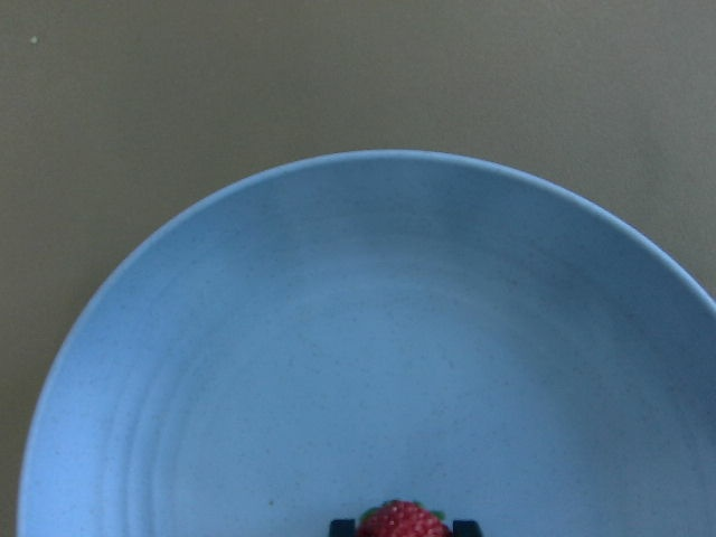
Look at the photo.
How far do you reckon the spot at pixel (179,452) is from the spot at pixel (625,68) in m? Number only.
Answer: 0.196
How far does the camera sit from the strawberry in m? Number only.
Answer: 0.142
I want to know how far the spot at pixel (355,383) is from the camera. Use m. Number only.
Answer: 0.172
